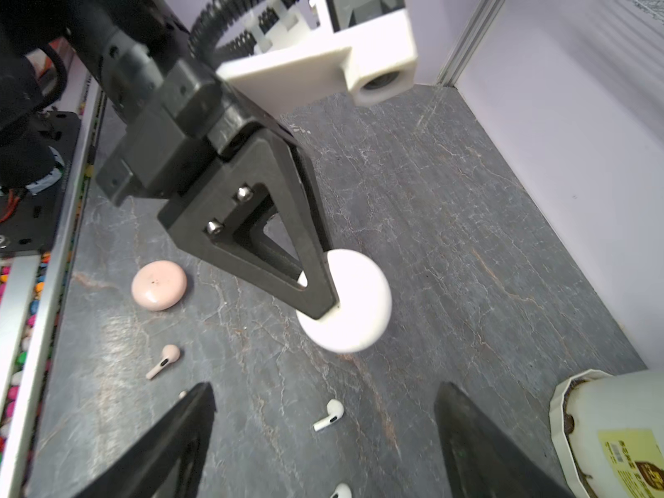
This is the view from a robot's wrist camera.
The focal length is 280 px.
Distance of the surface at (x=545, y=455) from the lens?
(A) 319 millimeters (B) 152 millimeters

A

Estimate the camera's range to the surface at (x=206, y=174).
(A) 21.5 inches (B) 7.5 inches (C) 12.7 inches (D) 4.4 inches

D

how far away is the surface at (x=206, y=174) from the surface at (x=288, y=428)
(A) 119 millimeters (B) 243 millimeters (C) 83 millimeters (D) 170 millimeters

B

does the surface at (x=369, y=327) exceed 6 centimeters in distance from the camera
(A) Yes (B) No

A

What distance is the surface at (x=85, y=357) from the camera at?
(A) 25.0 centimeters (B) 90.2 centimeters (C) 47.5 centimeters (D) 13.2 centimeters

A

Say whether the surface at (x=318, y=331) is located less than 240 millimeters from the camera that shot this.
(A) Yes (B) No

A

